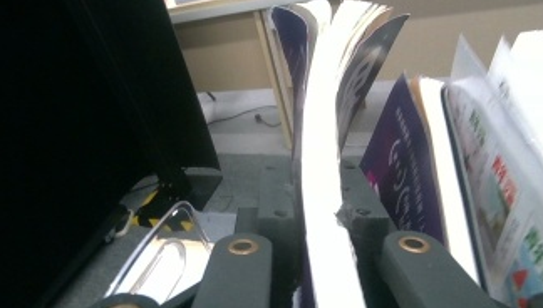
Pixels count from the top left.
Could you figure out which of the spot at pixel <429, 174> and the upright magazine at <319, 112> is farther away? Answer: the spot at pixel <429, 174>
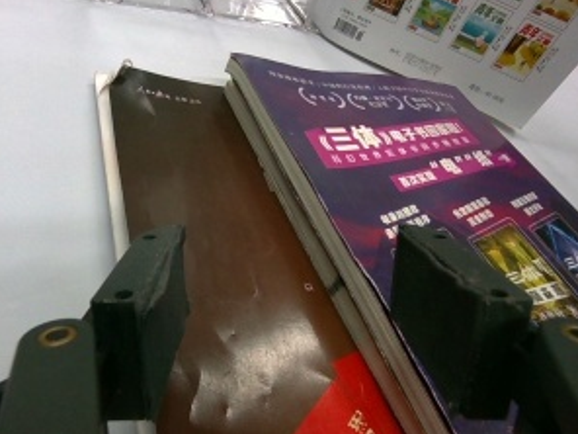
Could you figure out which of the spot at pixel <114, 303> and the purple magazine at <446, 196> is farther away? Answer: the purple magazine at <446, 196>
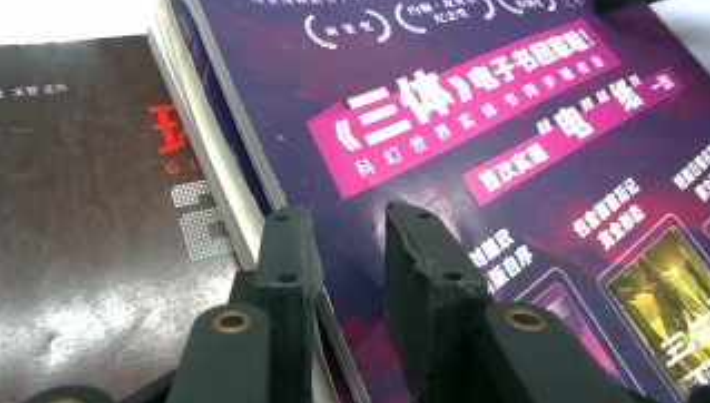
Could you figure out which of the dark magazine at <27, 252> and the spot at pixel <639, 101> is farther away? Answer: the spot at pixel <639, 101>
